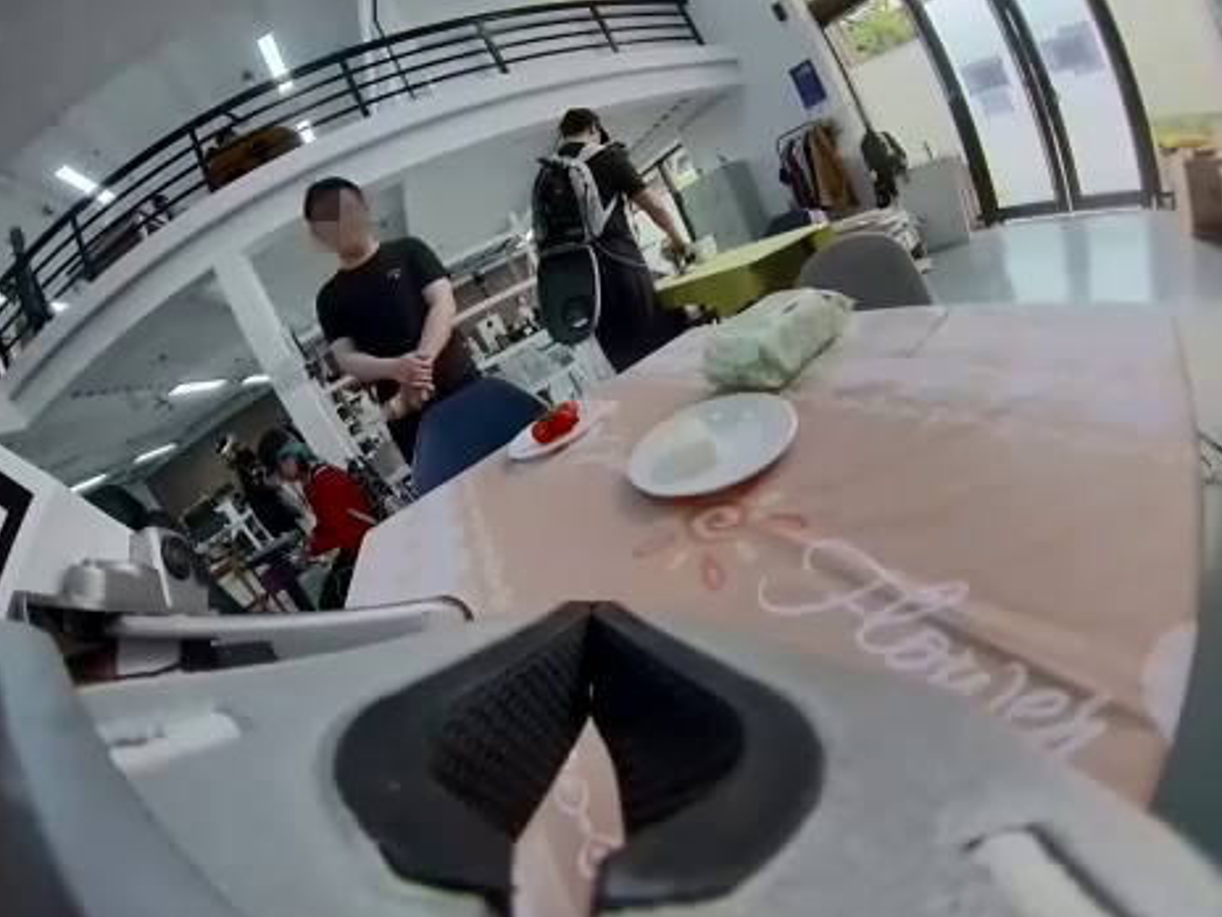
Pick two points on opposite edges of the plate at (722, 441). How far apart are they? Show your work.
True span ≈ 15.1 cm
Edges: (633, 481), (794, 409)
Span in pixels = sqrt((794 - 633)^2 + (481 - 409)^2) = 176 px
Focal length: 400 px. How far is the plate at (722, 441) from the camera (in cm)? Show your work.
Depth = focal length * true span / span in pixels = 400 * 15.1 / 176 = 34.3 cm
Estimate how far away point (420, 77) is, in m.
2.638
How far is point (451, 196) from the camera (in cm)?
347.8
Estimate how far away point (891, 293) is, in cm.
65.9
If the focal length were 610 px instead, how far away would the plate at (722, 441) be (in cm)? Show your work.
Depth = focal length * true span / span in pixels = 610 * 15.1 / 176 = 52.3 cm
